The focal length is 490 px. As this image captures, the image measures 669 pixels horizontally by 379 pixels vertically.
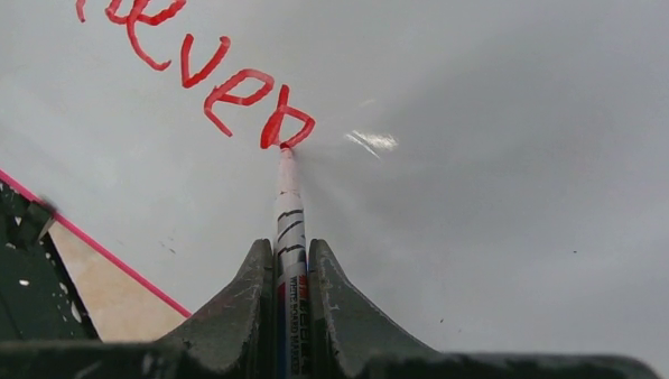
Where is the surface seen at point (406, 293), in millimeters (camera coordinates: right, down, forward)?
(30, 44, 210)

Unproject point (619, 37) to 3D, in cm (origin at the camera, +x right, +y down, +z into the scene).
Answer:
(7.4, -4.0, 12.8)

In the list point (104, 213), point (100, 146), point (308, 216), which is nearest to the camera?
point (308, 216)

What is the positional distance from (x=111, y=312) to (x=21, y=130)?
0.137 meters

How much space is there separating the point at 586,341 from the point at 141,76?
20.3 cm

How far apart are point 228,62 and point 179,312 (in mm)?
177

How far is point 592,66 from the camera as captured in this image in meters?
0.134

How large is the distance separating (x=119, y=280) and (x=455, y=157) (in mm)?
249

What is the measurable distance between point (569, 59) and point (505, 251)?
0.239 feet

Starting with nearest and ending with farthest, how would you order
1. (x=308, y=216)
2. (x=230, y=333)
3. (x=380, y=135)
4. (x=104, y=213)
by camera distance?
(x=230, y=333), (x=380, y=135), (x=308, y=216), (x=104, y=213)

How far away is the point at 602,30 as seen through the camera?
129mm

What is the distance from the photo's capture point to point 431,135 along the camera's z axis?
0.163 metres

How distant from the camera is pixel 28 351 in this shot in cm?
3.3

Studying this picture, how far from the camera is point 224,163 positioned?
203mm

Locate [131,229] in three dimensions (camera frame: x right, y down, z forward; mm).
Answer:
(-109, 21, 255)

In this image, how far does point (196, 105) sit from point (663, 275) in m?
0.176

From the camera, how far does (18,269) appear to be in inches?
12.17

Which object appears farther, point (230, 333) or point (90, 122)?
point (90, 122)

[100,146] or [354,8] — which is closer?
[354,8]

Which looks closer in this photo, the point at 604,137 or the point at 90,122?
the point at 604,137

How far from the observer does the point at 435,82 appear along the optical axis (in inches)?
5.99

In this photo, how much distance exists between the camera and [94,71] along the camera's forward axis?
19.9 cm

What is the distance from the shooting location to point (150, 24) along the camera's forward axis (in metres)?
0.176
